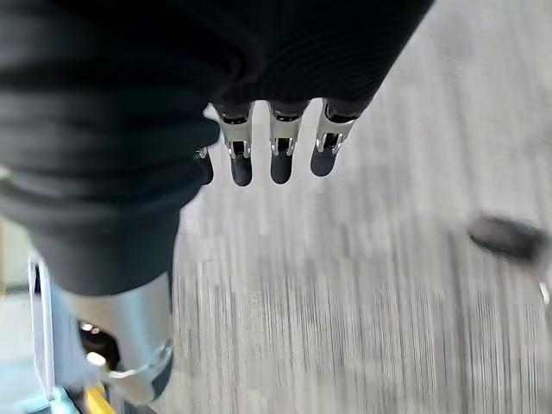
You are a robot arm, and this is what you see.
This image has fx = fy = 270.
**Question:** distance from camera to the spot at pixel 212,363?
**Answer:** Looking through the camera, the spot at pixel 212,363 is about 97.4 centimetres away.

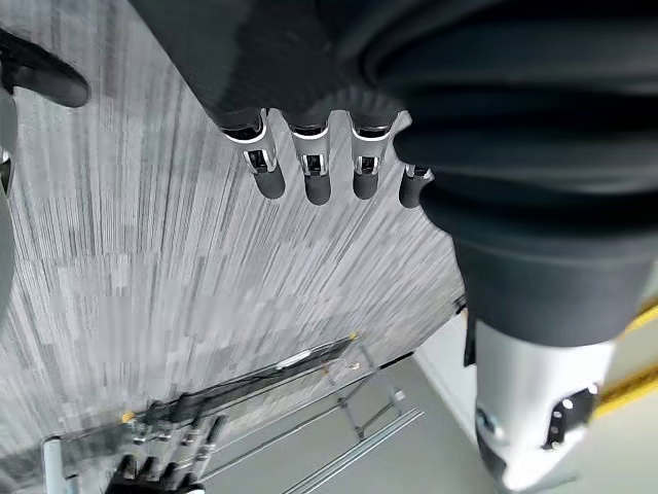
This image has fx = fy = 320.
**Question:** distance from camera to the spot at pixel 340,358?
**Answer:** Looking through the camera, the spot at pixel 340,358 is about 202.7 centimetres away.

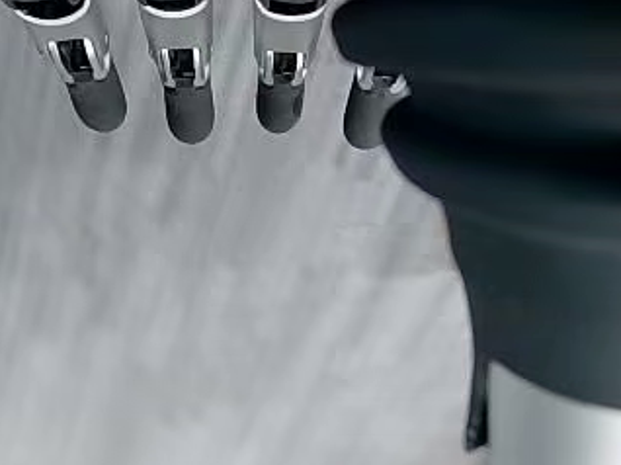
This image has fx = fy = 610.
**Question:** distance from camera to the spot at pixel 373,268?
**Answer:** Looking through the camera, the spot at pixel 373,268 is about 106.9 centimetres away.

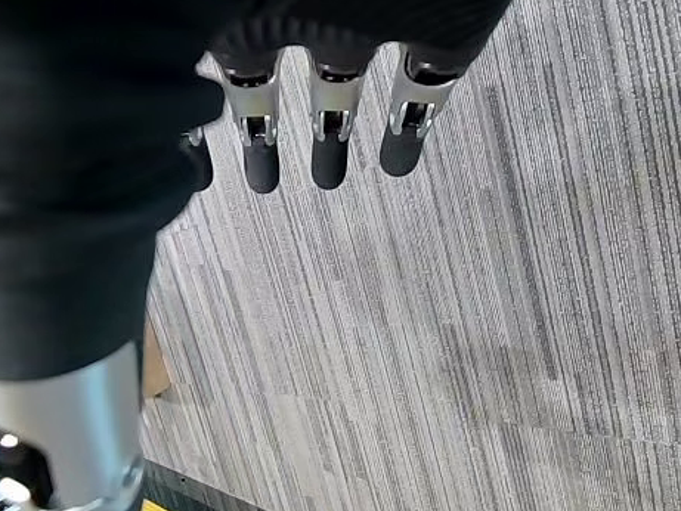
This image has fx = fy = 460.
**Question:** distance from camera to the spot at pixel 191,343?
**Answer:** Looking through the camera, the spot at pixel 191,343 is about 110.6 centimetres away.

